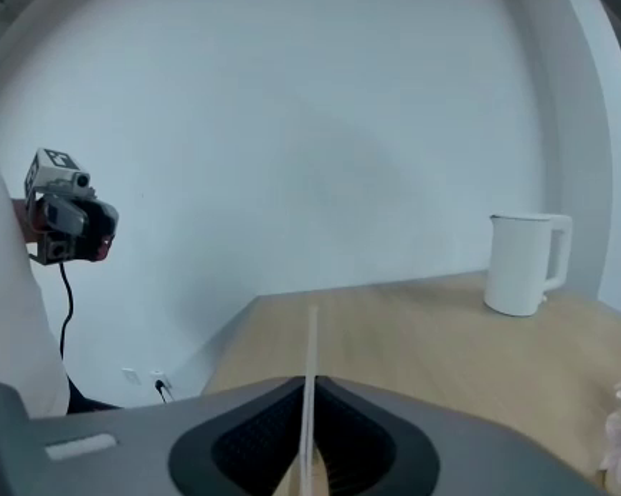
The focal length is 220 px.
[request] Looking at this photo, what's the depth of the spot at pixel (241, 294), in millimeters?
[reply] 674 mm.
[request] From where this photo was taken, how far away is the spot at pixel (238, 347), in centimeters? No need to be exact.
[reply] 42 cm.
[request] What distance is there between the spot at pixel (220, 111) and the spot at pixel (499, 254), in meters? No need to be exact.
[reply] 0.82 m.
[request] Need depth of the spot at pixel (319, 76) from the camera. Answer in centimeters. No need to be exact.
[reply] 55 cm.
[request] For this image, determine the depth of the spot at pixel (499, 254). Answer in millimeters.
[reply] 388 mm.
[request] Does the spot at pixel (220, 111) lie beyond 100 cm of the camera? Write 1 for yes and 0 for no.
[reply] 0
